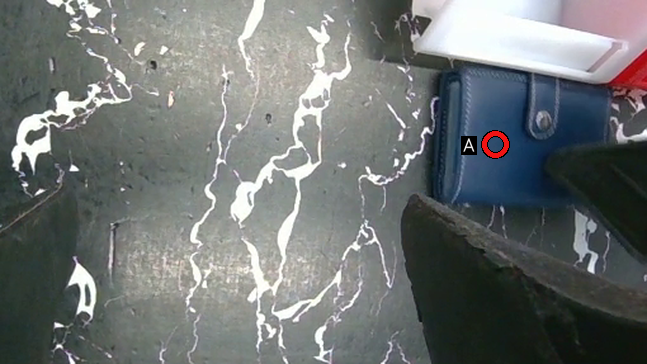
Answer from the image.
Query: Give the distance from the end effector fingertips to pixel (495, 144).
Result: 20.1 centimetres.
